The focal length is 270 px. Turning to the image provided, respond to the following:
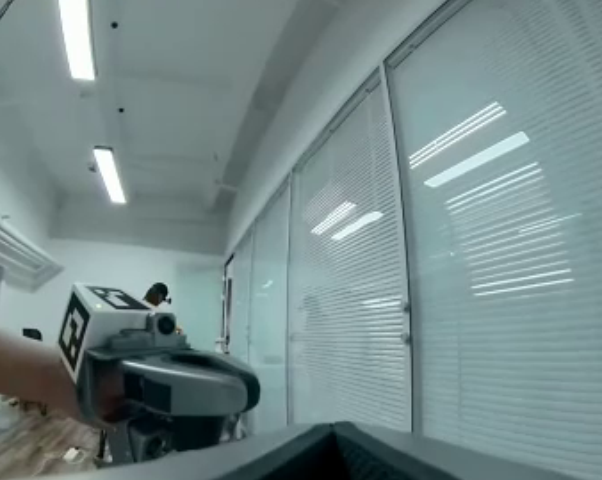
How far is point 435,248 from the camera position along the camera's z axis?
31.68 inches

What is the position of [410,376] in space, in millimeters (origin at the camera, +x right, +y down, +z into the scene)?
(358, 441, 755)

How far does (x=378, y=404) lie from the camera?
0.864 m

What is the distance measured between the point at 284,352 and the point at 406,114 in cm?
159.6

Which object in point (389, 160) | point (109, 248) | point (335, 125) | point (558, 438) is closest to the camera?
point (558, 438)

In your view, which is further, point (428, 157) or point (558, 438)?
point (428, 157)

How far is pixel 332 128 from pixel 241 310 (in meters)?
2.279

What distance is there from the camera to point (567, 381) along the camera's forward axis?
36.7 centimetres

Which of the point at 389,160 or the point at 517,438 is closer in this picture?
the point at 517,438

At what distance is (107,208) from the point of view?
4.086 meters

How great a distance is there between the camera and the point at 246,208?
3.389m

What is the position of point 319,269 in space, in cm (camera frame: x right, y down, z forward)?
(10.3, 16.1, 147.2)

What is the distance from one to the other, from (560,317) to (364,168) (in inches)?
39.42

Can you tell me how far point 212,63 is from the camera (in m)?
2.242

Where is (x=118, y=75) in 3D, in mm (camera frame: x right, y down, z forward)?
(-1755, -1632, 2227)

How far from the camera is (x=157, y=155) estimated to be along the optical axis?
11.189ft

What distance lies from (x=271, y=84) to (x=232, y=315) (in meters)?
2.844

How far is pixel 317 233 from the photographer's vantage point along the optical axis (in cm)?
156.7

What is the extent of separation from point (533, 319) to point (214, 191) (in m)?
4.247

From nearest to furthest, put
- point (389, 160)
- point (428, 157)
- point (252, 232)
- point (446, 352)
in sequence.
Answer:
point (446, 352)
point (428, 157)
point (389, 160)
point (252, 232)

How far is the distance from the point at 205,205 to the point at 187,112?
205.7cm

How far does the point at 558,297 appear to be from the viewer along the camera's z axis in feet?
1.446

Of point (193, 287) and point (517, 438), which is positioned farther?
point (193, 287)
